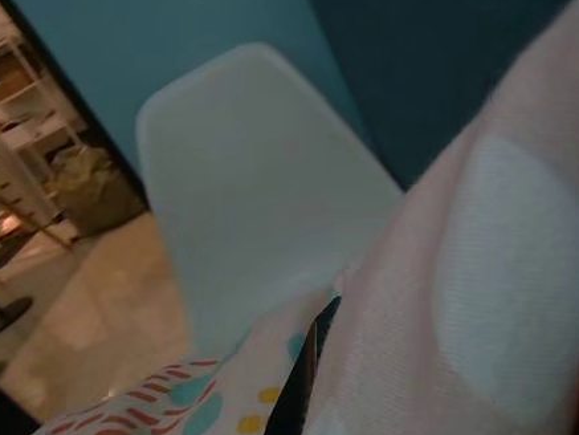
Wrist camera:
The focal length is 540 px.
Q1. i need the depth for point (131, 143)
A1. 88.3 cm

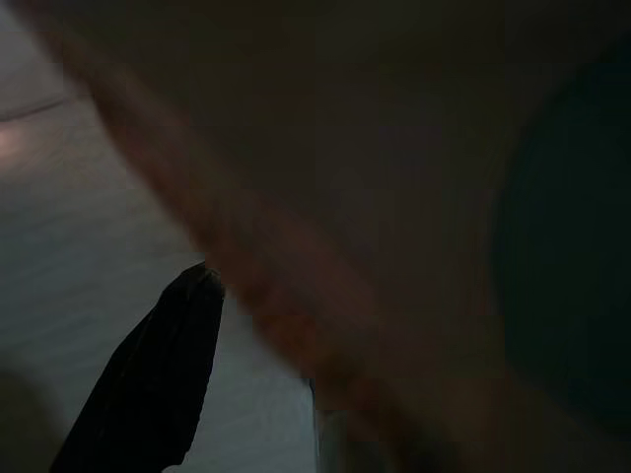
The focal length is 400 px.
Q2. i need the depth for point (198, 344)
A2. 9.0 cm

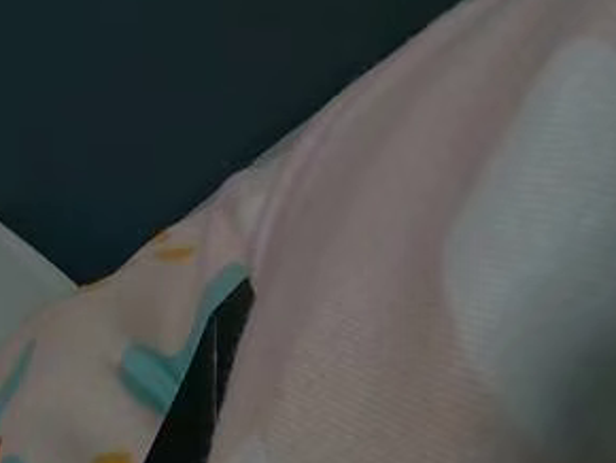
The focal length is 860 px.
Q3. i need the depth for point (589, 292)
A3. 5.7 cm

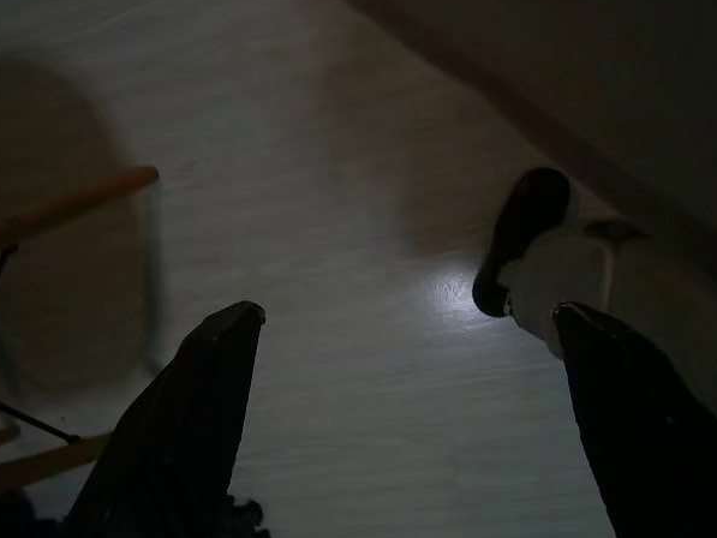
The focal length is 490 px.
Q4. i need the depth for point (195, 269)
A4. 68.9 cm

